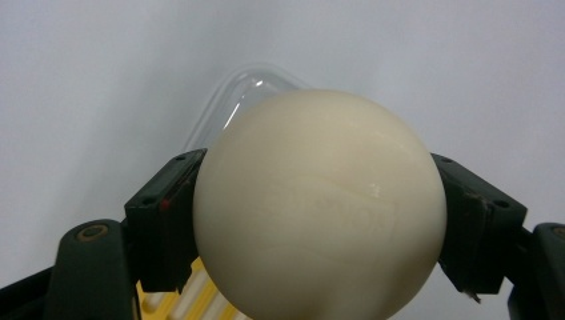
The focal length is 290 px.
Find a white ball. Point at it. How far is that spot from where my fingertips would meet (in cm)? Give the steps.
Where the fingertips would meet: pixel (307, 179), depth ≈ 11.4 cm
White ball: pixel (320, 216), depth ≈ 6.6 cm
Forward = object depth - fingertip depth = 6.6 - 11.4 = -4.8 cm
Right of the fingertips ≈ -0.1 cm
Down from the fingertips ≈ 0.5 cm
Distance = sqrt(forward^2 + right^2 + down^2) = sqrt((-4.8)^2 + (-0.1)^2 + 0.5^2) = 4.8 cm
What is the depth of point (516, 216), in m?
0.06
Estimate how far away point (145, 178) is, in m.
0.19
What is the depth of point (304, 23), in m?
0.18
